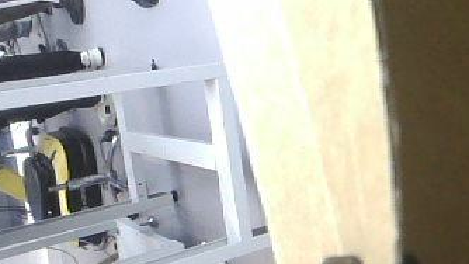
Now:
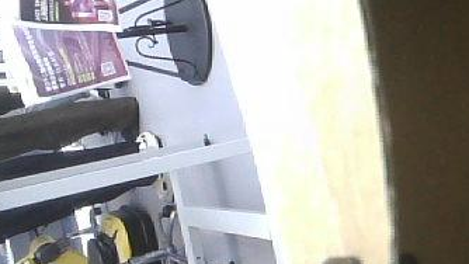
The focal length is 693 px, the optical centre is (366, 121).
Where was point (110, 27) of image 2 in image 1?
out of view
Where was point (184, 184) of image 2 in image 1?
[128, 108]
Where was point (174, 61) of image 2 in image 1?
out of view
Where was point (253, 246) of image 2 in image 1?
[196, 175]
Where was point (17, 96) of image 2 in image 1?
out of view
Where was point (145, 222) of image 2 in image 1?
[85, 145]
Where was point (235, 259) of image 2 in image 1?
[177, 187]
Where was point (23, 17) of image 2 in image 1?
out of view
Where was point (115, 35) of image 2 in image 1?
out of view
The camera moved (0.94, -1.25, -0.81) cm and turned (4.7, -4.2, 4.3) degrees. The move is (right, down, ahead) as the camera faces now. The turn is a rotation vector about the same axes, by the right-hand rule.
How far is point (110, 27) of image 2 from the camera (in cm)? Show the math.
Same point in image 1: out of view, so can't triangulate
Depth: about 321.3 cm
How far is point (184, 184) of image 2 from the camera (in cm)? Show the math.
Same point in image 1: (128, 108)
Lens distortion: small
Without the rotation = (128, 108) rotated by (-4.7, 4.2, -4.3) degrees = (185, 180)
Parallax in y = 180 - 184 = -4 px, too small to triangulate
Depth: about 320.9 cm
